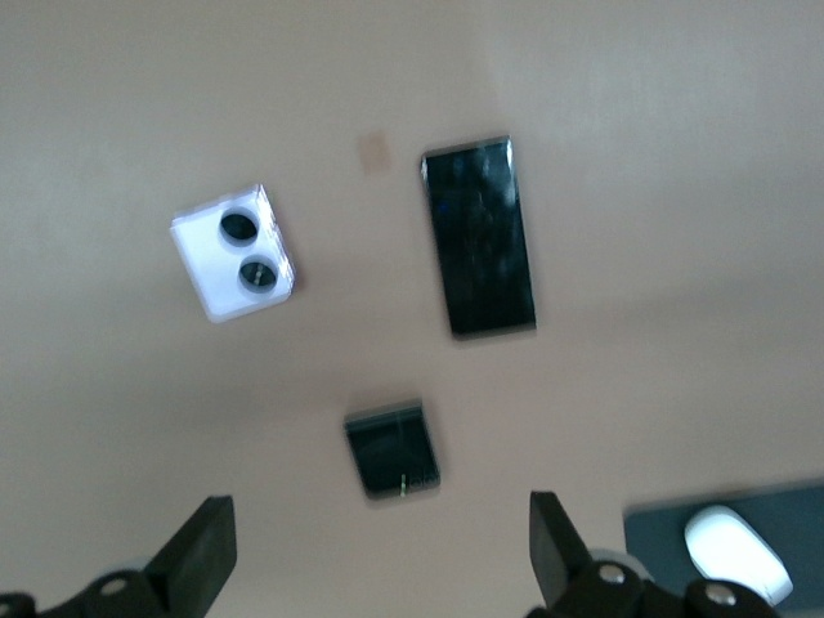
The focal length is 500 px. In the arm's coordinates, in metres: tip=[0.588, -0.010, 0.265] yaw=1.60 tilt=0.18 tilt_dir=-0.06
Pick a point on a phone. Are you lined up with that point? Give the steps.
Phone: pixel (470, 180)
Going straight down, the gripper lands at: (408, 304)
Offset right in the picture ~ 0.052 m
Offset up in the picture ~ 0.101 m
Picture right, in the arm's axes = (cos(yaw), sin(yaw)) = (cos(1.60), sin(1.60)) = (-0.029, 1.000)
Picture up, in the arm's axes = (-sin(yaw), cos(yaw)) = (-1.000, -0.029)
Move = offset right * picture right + offset up * picture up = 0.052 * (-0.029, 1.000) + 0.101 * (-1.000, -0.029) = (-0.103, 0.049) m
Target = tip + move = (0.588, -0.010) + (-0.103, 0.049) = (0.485, 0.039) m
Distance to move = sqrt((-0.103)**2 + 0.049**2) = 0.114 m
Lined up (within 0.02 m)? 0.114 >= 0.02, so no
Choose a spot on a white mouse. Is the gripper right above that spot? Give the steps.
White mouse: pixel (728, 550)
Going straight down, the gripper lands at: (408, 304)
Offset right in the picture ~ 0.290 m
Offset up in the picture ~ -0.235 m
Picture right, in the arm's axes = (cos(yaw), sin(yaw)) = (cos(1.60), sin(1.60)) = (-0.029, 1.000)
Picture up, in the arm's axes = (-sin(yaw), cos(yaw)) = (-1.000, -0.029)
Move = offset right * picture right + offset up * picture up = 0.290 * (-0.029, 1.000) + (-0.235) * (-1.000, -0.029) = (0.227, 0.297) m
Target = tip + move = (0.588, -0.010) + (0.227, 0.297) = (0.815, 0.287) m
Distance to move = sqrt(0.227**2 + 0.297**2) = 0.374 m
Lined up (within 0.02 m)? 0.374 >= 0.02, so no
